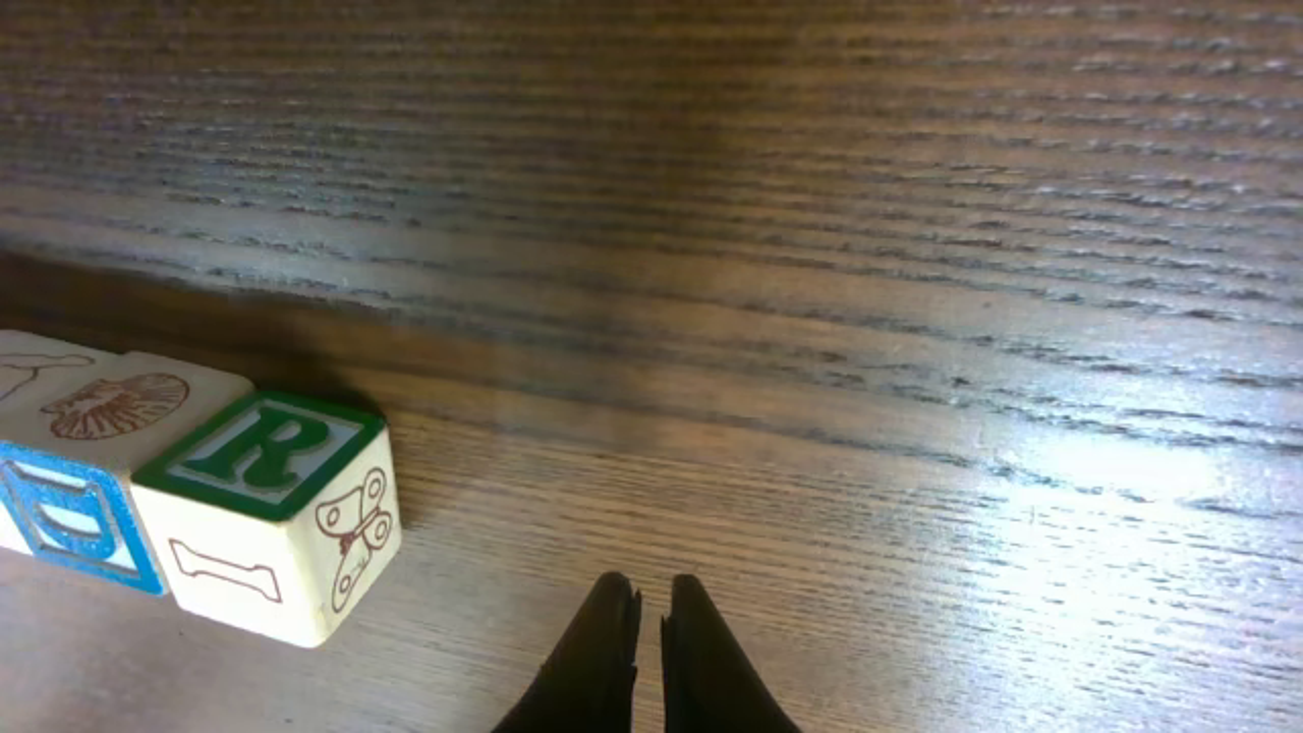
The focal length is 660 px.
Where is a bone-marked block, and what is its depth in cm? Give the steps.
Pixel: (265, 497)
Edge pixels: (137, 473), (397, 547)
Size in the image = sqrt((397 - 137)**2 + (547 - 473)**2) = 270 px
Real size ~ 4.6 cm
Distance from the camera = focal length * real size / size in the image = 660 * 4.6 / 270 = 11.2 cm
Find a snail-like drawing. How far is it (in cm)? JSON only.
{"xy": [110, 408], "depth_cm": 11.6}
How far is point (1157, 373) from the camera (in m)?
0.085
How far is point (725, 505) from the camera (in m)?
0.114
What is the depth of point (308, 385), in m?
0.125
